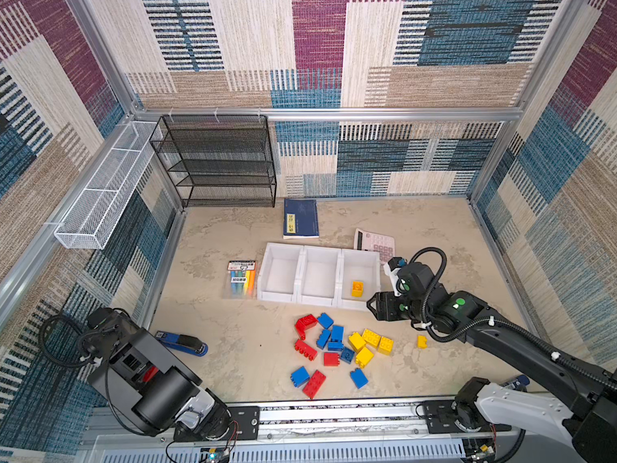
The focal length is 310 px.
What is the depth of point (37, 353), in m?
0.626
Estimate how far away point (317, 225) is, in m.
1.136
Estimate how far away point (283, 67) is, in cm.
86.3
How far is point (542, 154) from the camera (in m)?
0.887
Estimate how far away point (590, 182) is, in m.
0.733
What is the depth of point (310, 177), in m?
1.185
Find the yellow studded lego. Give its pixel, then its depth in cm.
(370, 337), 86.4 cm
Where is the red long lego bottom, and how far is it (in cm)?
(311, 389), 78.4 cm
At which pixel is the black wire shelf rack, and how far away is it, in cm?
(212, 161), 111.3 cm
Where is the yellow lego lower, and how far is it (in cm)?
(364, 357), 82.9 cm
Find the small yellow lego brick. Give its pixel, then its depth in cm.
(423, 341), 86.4 cm
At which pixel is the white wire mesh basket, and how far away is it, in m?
(86, 223), 0.712 m
